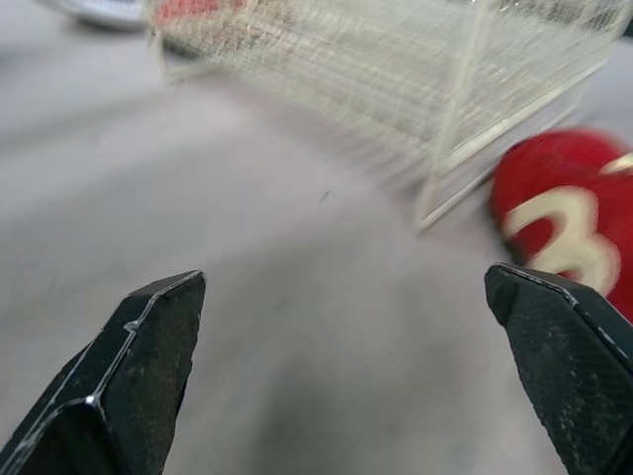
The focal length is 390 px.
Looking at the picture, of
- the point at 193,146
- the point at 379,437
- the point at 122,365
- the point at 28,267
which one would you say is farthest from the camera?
the point at 193,146

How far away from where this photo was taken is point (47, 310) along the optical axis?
140 millimetres

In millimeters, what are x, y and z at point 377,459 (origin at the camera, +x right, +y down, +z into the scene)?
(17, 61, 108)

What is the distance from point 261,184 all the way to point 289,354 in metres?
0.102

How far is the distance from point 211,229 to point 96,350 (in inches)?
4.59

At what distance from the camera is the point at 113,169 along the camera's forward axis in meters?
0.206

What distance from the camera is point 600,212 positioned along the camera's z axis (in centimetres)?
13.1

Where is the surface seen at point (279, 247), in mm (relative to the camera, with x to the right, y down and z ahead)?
(-16, 3, 168)

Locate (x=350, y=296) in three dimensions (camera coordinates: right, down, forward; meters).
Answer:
(0.013, 0.021, 0.150)

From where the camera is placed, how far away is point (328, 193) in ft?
0.663

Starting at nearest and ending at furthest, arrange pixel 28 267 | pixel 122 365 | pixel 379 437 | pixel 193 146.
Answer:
pixel 122 365, pixel 379 437, pixel 28 267, pixel 193 146

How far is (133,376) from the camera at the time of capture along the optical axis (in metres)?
0.063

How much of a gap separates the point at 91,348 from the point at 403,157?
19.6cm

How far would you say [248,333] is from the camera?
134 mm

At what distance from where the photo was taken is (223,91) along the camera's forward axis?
0.286m

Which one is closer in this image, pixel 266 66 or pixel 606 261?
pixel 606 261

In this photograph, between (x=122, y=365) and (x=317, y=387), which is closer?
(x=122, y=365)

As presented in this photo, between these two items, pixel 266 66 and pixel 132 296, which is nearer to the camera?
pixel 132 296

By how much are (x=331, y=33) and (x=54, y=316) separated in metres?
0.326

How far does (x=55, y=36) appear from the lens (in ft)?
1.160

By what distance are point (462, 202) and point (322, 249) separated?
8.3 centimetres

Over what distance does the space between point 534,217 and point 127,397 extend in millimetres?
156

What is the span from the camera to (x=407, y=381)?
12.3 cm
